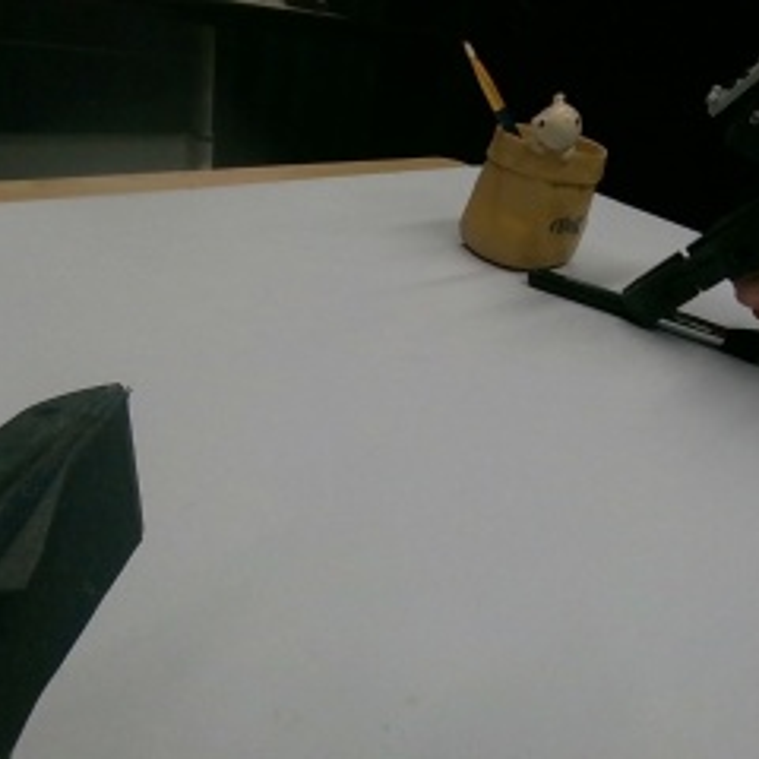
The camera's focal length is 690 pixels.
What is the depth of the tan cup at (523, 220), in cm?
41.4
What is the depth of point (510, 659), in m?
0.18
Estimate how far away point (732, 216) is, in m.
0.36
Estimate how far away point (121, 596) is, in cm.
17.9
